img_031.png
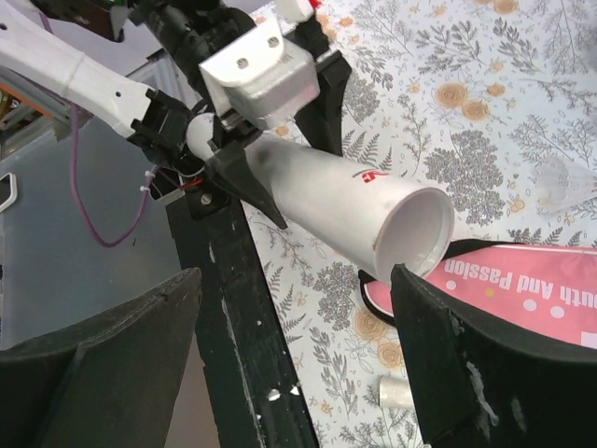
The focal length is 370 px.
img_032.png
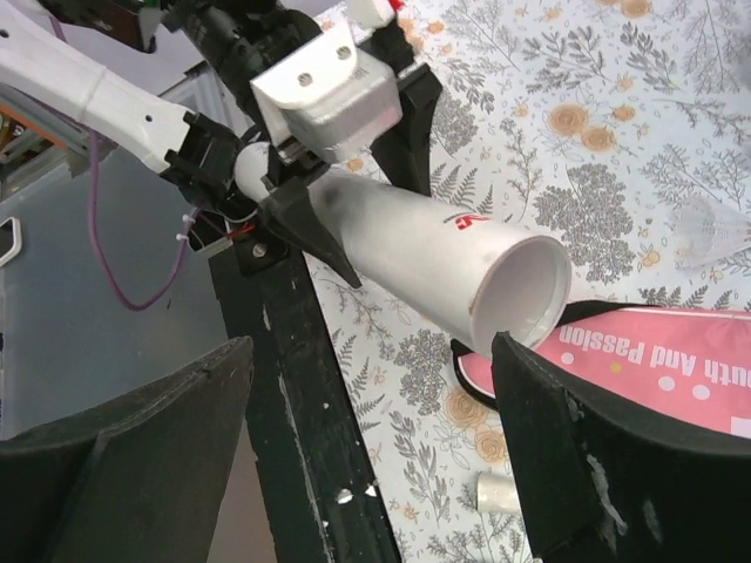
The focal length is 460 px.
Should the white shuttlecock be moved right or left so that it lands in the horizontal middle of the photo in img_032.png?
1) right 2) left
2
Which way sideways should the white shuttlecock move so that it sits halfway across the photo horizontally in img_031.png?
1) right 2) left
2
